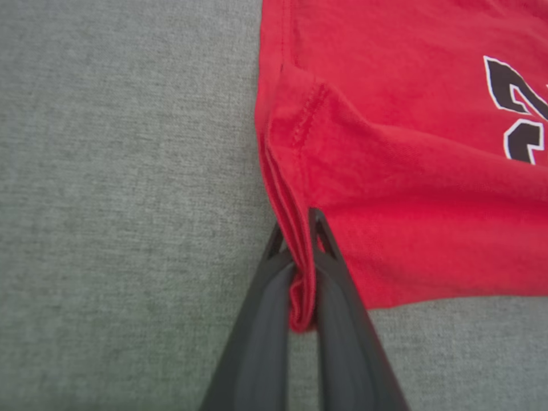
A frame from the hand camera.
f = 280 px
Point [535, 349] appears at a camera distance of 4.4in.
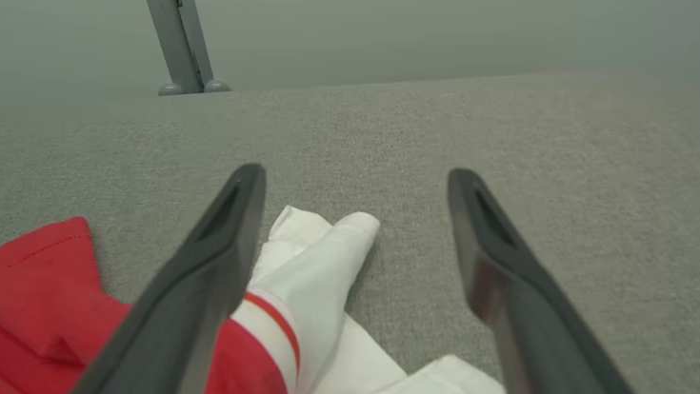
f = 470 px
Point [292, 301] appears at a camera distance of 6.8in.
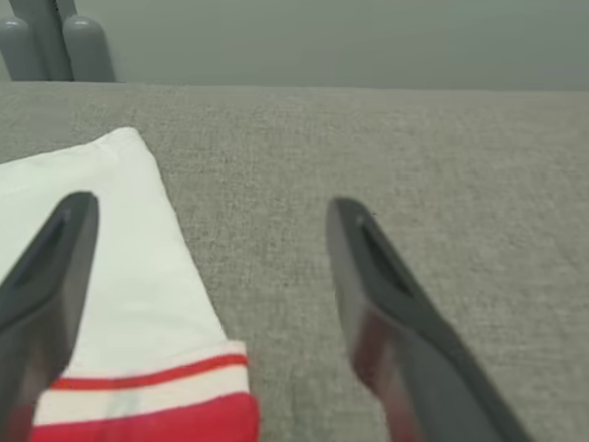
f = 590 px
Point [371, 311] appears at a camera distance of 3.3in.
